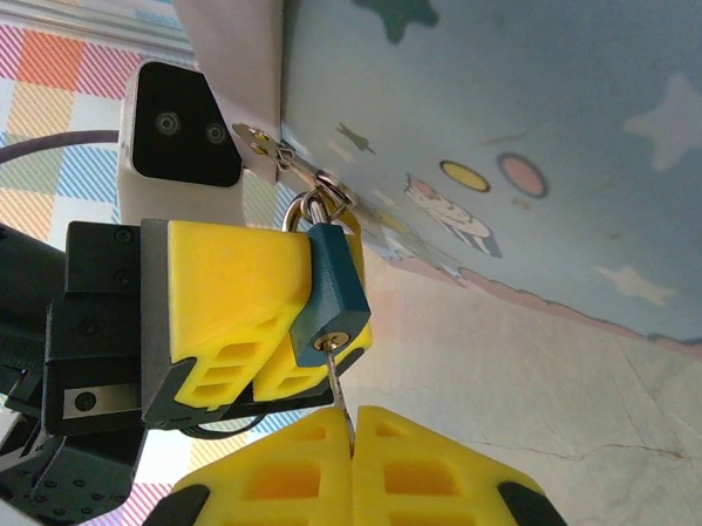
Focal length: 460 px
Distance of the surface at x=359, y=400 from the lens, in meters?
0.422 meters
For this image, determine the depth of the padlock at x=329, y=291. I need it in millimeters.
98 millimeters
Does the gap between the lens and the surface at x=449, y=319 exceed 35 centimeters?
No
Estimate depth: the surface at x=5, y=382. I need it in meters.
0.215 meters
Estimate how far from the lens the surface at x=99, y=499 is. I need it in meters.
0.239 meters
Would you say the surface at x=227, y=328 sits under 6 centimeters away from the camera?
No
